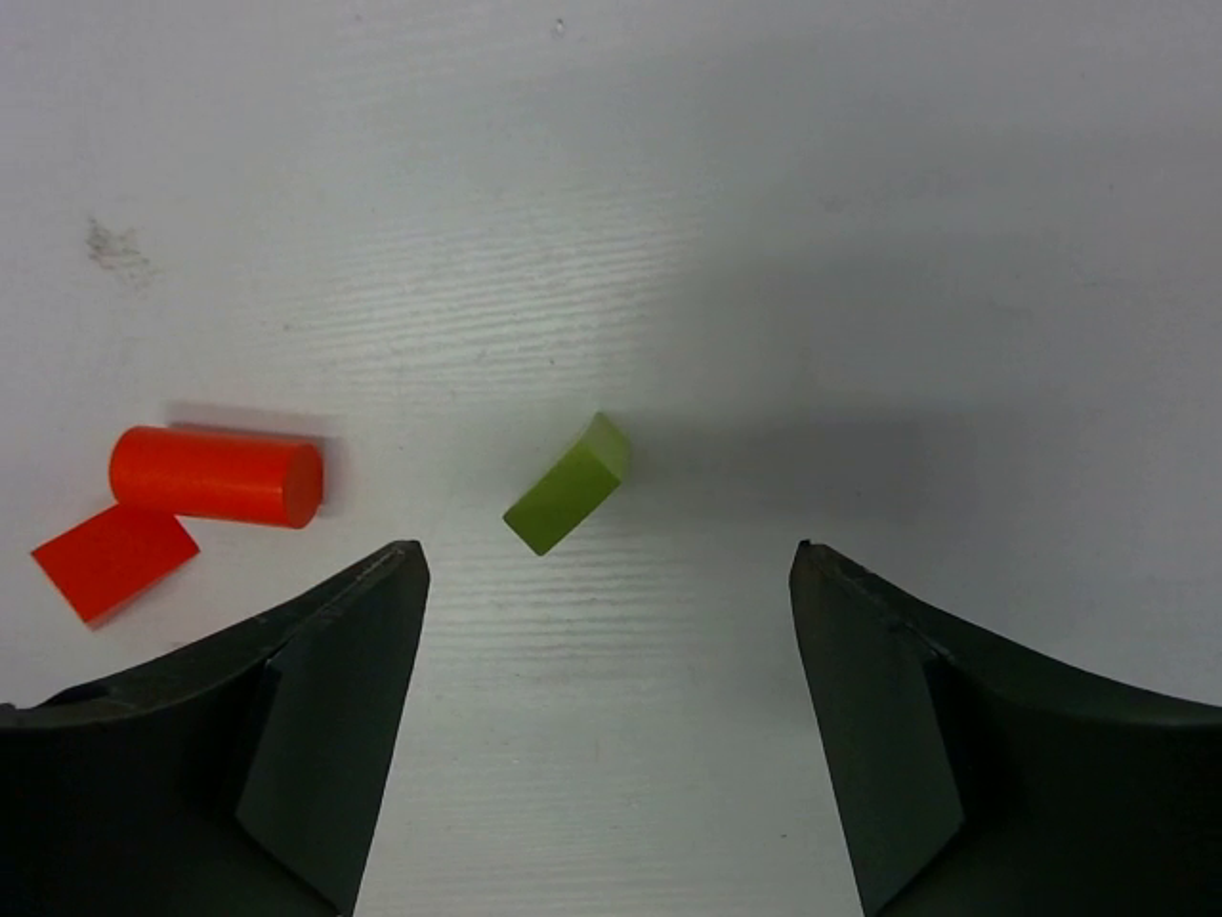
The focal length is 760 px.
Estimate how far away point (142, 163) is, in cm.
20.7
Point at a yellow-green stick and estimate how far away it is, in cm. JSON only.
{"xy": [568, 484], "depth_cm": 16.3}
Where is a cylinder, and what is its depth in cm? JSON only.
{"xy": [214, 476], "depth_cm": 19.9}
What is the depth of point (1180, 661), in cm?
20.5
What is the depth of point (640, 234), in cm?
19.8
